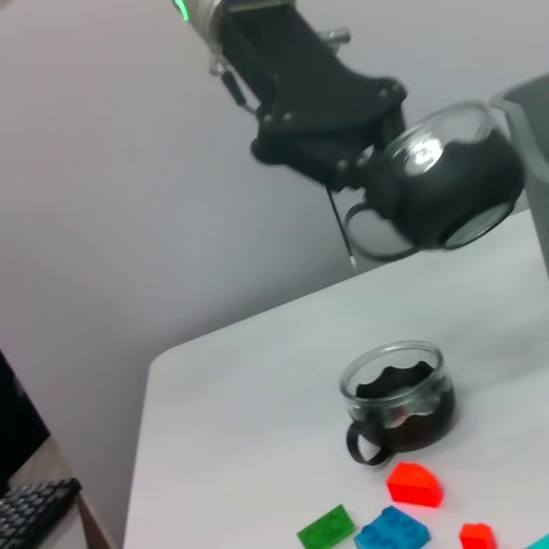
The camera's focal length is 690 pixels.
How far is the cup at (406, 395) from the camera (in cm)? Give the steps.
Real size ≈ 7.4 cm
Endpoints: (350, 415), (451, 381)
Size in the image = sqrt((451 - 350)^2 + (415 - 381)^2) = 107 px
Distance from the camera = focal length * real size / size in the image = 690 * 7.4 / 107 = 47.7 cm
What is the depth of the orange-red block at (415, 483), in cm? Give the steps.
Real size ≈ 3.3 cm
Endpoints: (388, 480), (440, 487)
Size in the image = sqrt((440 - 388)^2 + (487 - 480)^2) = 52 px
Distance from the camera = focal length * real size / size in the image = 690 * 3.3 / 52 = 43.8 cm
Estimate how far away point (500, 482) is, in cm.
42.3
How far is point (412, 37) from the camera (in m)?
0.78
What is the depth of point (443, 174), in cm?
37.2
